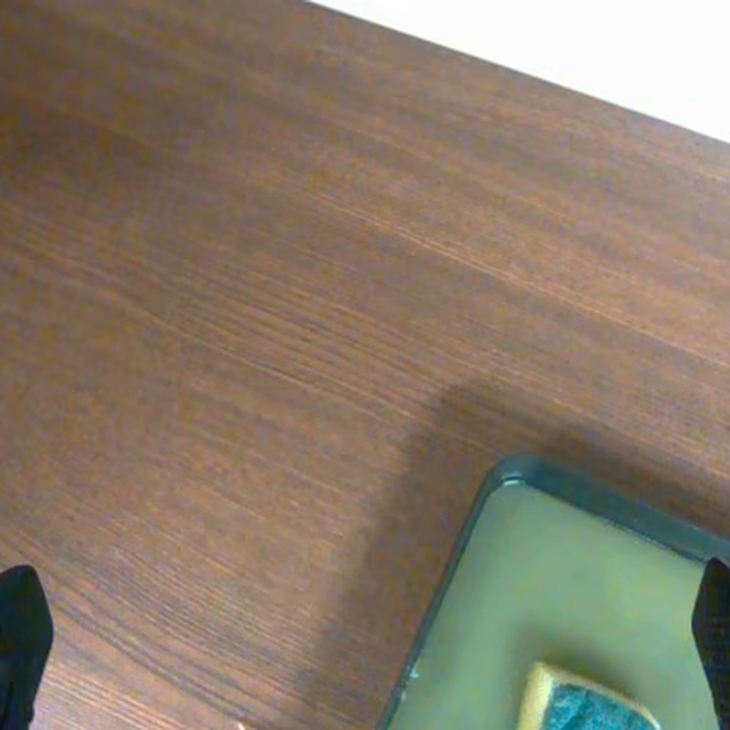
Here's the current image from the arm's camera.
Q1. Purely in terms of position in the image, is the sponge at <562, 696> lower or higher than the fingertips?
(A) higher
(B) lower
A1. (B) lower

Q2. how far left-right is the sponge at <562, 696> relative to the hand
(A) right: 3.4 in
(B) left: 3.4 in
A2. (A) right: 3.4 in

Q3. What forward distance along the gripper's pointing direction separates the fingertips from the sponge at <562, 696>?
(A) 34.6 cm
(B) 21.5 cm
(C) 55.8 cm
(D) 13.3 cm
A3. (D) 13.3 cm

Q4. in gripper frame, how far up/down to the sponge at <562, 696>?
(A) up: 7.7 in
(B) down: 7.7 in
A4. (B) down: 7.7 in

